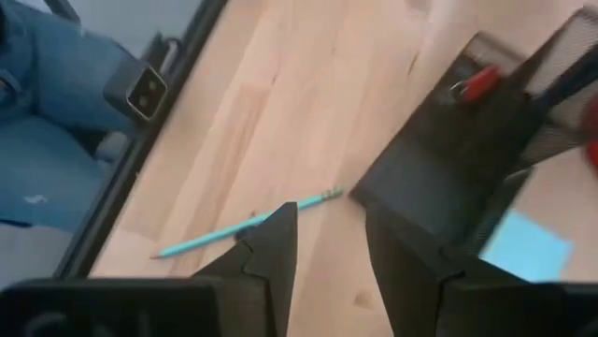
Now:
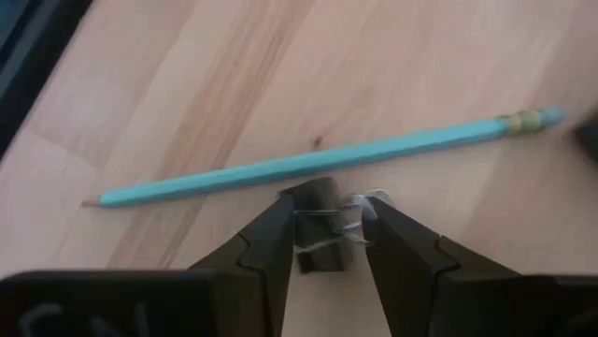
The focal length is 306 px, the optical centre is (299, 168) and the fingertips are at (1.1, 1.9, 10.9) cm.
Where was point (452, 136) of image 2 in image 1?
[306, 202]
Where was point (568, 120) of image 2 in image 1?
[348, 189]
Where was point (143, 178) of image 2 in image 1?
[177, 242]
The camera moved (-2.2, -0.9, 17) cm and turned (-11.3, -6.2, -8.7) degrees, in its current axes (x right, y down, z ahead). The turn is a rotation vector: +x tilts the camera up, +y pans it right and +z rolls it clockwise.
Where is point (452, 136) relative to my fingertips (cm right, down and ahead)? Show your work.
Same point in image 1: (306, 202)
Lens distortion: small
Without the rotation = (306, 202) rotated by (11.3, 6.2, 8.7) degrees = (339, 145)
Disparity in x = 339 − 452 = -113 px
Pixels from centre = 339 − 299 = 40 px
Depth = (focal length × move right − pixels from centre × move ahead) / disparity = (306 × (-2.2) − 40 × 17) / (-113) = (-673.2 − 680) / (-113) = -1353.2 / (-113) = 12.0 cm
Right of the camera = (x − centre x) × depth / focal length = (452 − 299) × 12.0 / 306 = 6.0 cm
Down from the camera = (y − centre y) × depth / focal length = (136 − 168) × 12.0 / 306 = -1.3 cm
From the fingertips = (right, down, depth) − fingertips = (6.0, -1.3, 12.0) − (1.1, 1.9, 10.9) = (4.9, -3.2, 1.1) cm
Between the fingers? no
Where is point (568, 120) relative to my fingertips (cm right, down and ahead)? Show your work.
Same point in image 1: (348, 189)
Lens distortion: small
Without the rotation = (348, 189) rotated by (11.3, 6.2, 8.7) degrees = (384, 138)
Disparity in x = 384 − 568 = -184 px
Pixels from centre = 384 − 299 = 85 px
Depth = (focal length × move right − pixels from centre × move ahead) / disparity = (306 × (-2.2) − 85 × 17) / (-184) = (-673.2 − 1445) / (-184) = -2118.2 / (-184) = 11.5 cm
Right of the camera ≈ 10.3 cm
Down from the camera ≈ -1.8 cm
From the fingertips = (right, down, depth) − fingertips = (10.3, -1.8, 11.5) − (1.1, 1.9, 10.9) = (9.2, -3.7, 0.6) cm
Between the fingers? no
